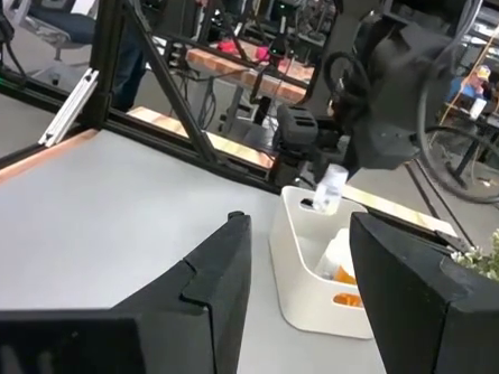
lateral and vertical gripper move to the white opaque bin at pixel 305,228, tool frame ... Right 0.035 m / down 0.222 m.
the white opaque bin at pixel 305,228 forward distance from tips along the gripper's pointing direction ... 0.386 m.
